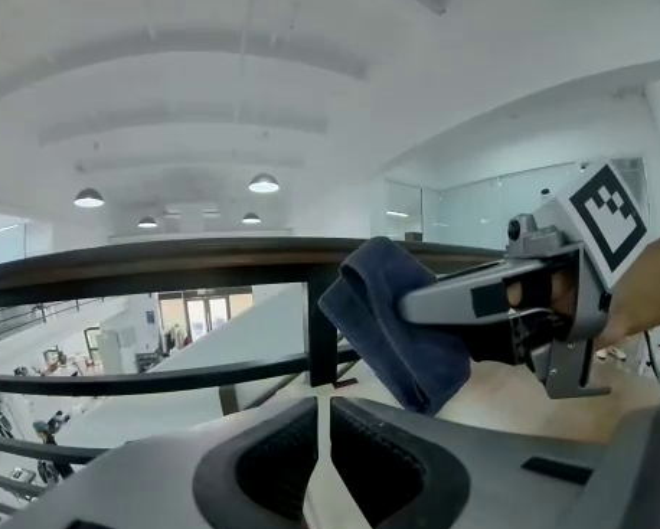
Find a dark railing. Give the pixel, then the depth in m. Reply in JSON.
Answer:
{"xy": [153, 265], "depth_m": 0.266}

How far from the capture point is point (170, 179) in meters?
5.014

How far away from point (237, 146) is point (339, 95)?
8.641ft

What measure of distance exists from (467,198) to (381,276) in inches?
227.70

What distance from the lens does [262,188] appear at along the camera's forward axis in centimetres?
468.2

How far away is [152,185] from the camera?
4.927m

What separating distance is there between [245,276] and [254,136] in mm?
5519

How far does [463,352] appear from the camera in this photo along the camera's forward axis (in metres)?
0.159

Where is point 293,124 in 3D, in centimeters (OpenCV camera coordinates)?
(-79.6, -315.2, 454.5)

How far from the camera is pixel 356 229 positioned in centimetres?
479.3

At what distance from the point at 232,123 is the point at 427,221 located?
16.407 feet

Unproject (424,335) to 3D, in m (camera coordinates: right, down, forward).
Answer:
(0.076, 0.055, 0.160)

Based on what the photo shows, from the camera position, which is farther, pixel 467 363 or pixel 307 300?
pixel 307 300

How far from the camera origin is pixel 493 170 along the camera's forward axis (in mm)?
3887

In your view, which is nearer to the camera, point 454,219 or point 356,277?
point 356,277

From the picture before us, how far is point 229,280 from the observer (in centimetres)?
32.4

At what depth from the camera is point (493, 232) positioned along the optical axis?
13.524 feet

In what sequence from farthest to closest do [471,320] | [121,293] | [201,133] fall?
[201,133] → [121,293] → [471,320]
